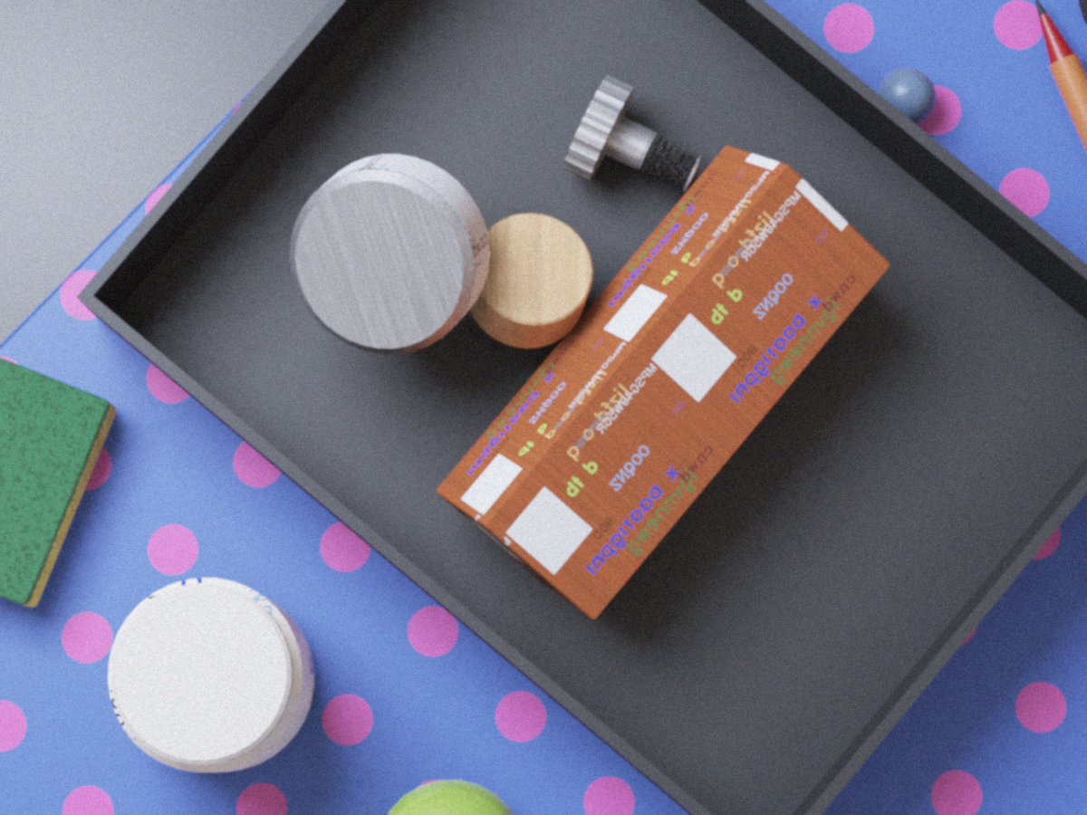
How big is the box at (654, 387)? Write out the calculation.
Physical size ≈ 21.0 cm
Opposite edges: (512, 557), (818, 193)
Size in pixels = √((818 - 512)² + (557 - 193)²) = 476 px
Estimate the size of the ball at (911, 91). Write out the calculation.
Physical size ≈ 2.6 cm
Opposite edges: (889, 73), (932, 109)
Size in pixels = √((932 - 889)² + (109 - 73)²) = 56 px
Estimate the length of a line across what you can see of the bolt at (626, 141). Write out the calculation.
Physical size ≈ 5.9 cm
Opposite edges: (583, 120), (695, 174)
Size in pixels = √((695 - 583)² + (174 - 120)²) = 124 px
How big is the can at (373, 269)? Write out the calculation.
Physical size ≈ 8.9 cm
Opposite edges: (319, 324), (460, 183)
Size in pixels = √((460 - 319)² + (324 - 183)²) = 199 px
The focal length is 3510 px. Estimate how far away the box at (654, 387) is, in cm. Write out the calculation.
Distance from the camera = focal length × physical size / size in pixels = 3510 × 21.0 / 476 = 154.9 cm
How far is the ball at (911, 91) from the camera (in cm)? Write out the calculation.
Distance from the camera = focal length × physical size / size in pixels = 3510 × 2.6 / 56 = 163.0 cm
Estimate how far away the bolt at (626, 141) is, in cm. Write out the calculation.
Distance from the camera = focal length × physical size / size in pixels = 3510 × 5.9 / 124 = 167.0 cm
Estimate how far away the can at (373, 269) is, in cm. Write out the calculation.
Distance from the camera = focal length × physical size / size in pixels = 3510 × 8.9 / 199 = 157.0 cm
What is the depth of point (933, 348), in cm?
162.9
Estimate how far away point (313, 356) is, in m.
1.63
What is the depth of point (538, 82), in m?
1.64
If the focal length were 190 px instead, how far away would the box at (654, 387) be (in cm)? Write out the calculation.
Distance from the camera = focal length × physical size / size in pixels = 190 × 21.0 / 476 = 8.4 cm
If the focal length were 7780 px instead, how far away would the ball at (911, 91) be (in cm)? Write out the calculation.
Distance from the camera = focal length × physical size / size in pixels = 7780 × 2.6 / 56 = 361.2 cm
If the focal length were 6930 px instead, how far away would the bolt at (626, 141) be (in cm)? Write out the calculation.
Distance from the camera = focal length × physical size / size in pixels = 6930 × 5.9 / 124 = 329.7 cm
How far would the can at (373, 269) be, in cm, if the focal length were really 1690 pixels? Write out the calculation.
Distance from the camera = focal length × physical size / size in pixels = 1690 × 8.9 / 199 = 75.6 cm
